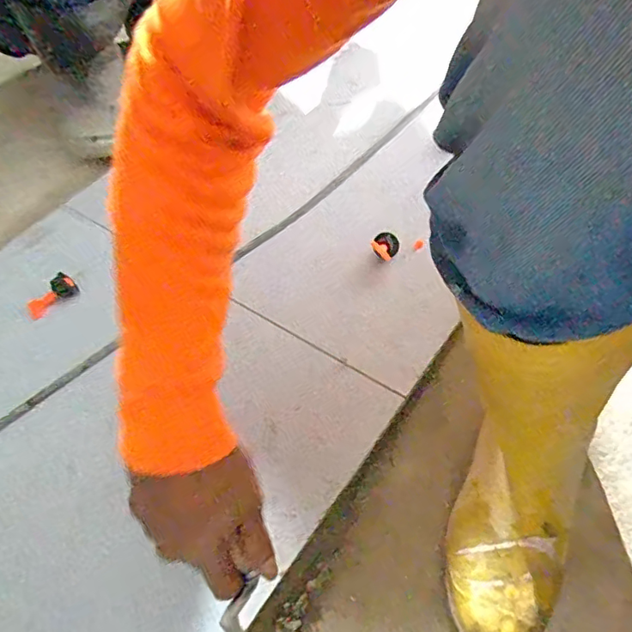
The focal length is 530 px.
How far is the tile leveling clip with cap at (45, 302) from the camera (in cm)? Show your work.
Endpoints: (28, 311), (73, 280)
Actual size ≈ 7.1 cm
Size in pixels = √((73 − 28)² + (311 − 280)²) = 55 px
Distance from the camera = focal length × actual size ÷ size in pixels = 530 × 7.1 ÷ 55 = 68.4 cm
